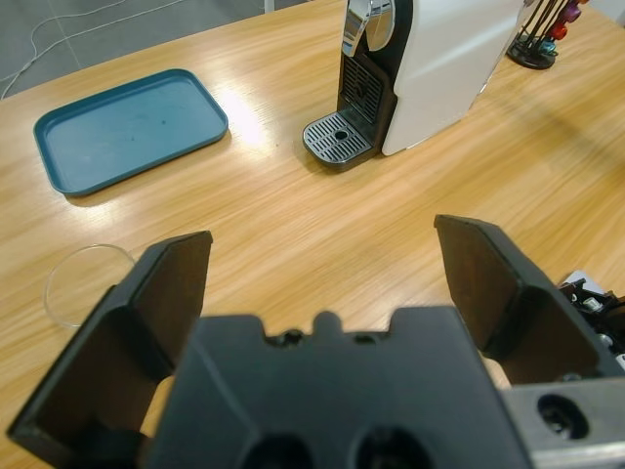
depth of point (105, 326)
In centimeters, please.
6.9 cm
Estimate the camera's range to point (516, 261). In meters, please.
0.079 m
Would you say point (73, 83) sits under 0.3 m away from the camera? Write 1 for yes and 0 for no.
0
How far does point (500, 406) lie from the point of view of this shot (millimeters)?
42 mm
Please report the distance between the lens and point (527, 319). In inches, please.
3.0 in
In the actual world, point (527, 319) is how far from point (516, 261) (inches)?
0.6 in
